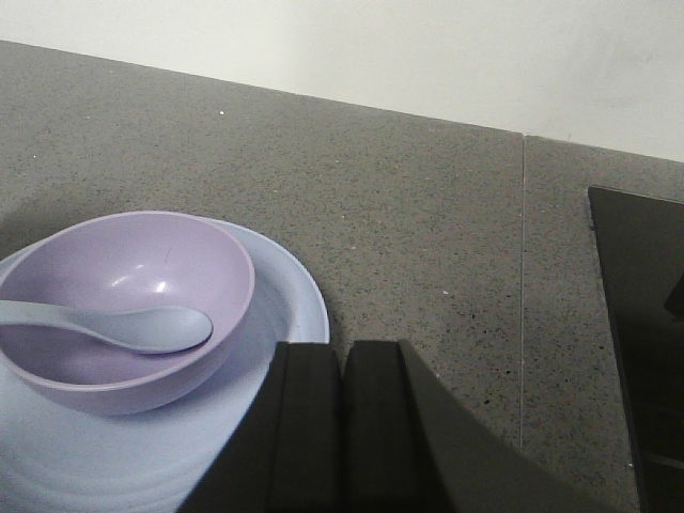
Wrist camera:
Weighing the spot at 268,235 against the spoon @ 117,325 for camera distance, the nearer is the spoon @ 117,325.
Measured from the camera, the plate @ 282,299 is 348mm away.
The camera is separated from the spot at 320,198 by 477mm.
